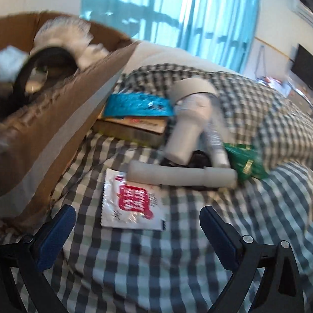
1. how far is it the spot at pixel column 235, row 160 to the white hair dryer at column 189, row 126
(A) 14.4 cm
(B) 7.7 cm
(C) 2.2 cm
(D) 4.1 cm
(B) 7.7 cm
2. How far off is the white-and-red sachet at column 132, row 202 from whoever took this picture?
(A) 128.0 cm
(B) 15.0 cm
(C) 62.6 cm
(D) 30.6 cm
(B) 15.0 cm
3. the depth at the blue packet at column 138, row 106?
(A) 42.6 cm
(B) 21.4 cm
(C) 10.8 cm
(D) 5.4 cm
(B) 21.4 cm
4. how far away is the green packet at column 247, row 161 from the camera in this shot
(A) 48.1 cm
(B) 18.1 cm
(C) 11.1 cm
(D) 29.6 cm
(B) 18.1 cm
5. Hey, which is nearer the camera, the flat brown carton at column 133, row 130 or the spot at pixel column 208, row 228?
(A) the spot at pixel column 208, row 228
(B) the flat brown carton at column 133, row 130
(A) the spot at pixel column 208, row 228
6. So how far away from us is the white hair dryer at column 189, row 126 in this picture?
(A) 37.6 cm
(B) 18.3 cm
(B) 18.3 cm
